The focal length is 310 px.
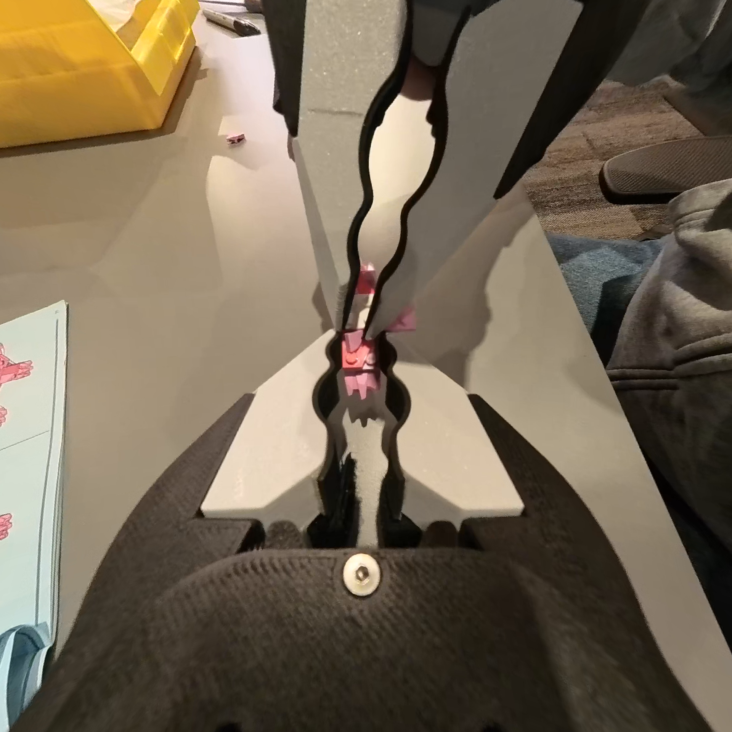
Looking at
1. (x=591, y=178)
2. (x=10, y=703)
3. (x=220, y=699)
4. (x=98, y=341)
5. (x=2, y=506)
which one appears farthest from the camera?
(x=591, y=178)

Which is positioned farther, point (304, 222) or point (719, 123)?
point (719, 123)

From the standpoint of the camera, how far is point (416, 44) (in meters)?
0.095

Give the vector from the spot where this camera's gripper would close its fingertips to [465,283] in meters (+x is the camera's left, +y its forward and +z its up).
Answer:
(-0.063, 0.043, 0.037)

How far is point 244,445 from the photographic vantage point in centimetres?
7.8

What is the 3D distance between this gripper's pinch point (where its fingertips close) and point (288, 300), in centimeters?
7.5

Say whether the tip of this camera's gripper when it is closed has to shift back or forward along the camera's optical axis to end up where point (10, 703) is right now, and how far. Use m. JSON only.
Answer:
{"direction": "back", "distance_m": 0.037}

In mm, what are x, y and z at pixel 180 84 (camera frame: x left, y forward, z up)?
(208, 343, 314)

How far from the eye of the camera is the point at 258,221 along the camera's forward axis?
23.6 centimetres

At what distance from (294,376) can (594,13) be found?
0.388 feet

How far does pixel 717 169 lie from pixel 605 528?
0.449m

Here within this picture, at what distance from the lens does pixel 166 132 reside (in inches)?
11.87

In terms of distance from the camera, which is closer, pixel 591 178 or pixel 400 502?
pixel 400 502

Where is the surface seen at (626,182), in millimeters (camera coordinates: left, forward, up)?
(-303, 357, 213)

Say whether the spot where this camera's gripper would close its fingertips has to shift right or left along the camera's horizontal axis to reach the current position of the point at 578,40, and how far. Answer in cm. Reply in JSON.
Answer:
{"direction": "right", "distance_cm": 5.0}

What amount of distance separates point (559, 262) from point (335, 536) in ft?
1.066

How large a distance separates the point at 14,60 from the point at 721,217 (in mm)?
527

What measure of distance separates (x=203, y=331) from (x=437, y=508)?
183mm

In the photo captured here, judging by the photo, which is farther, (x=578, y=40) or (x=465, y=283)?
(x=465, y=283)

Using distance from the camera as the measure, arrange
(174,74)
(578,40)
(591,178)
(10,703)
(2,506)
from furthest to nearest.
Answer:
1. (591,178)
2. (174,74)
3. (2,506)
4. (10,703)
5. (578,40)

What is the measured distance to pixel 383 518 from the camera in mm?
142

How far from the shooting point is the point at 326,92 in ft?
0.269

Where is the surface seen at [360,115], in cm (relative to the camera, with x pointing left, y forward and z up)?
(0.1, 8.4, 6.8)

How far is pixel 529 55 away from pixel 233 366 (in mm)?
177

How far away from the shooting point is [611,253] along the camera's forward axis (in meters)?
0.307

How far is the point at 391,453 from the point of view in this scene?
7.8 centimetres

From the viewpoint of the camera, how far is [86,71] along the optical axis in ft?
0.841
